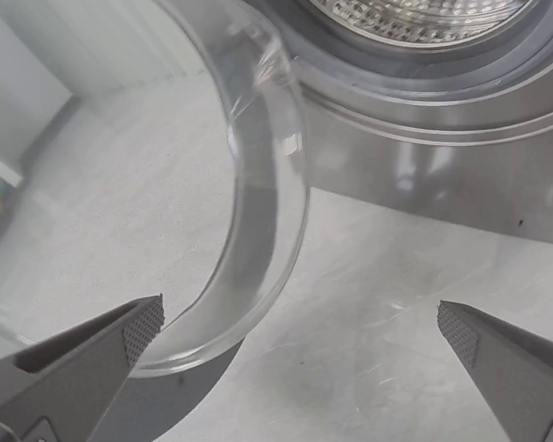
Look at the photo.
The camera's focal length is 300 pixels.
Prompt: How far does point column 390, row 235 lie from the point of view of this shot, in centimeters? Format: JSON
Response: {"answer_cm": 54.5}

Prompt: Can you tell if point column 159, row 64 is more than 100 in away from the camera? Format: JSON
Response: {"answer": false}

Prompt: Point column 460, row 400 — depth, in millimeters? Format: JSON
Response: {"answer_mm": 367}

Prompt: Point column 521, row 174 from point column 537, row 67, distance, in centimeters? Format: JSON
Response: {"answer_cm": 15.6}

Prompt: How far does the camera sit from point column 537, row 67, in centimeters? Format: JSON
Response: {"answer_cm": 16.5}

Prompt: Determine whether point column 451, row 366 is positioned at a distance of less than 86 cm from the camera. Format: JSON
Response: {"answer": true}

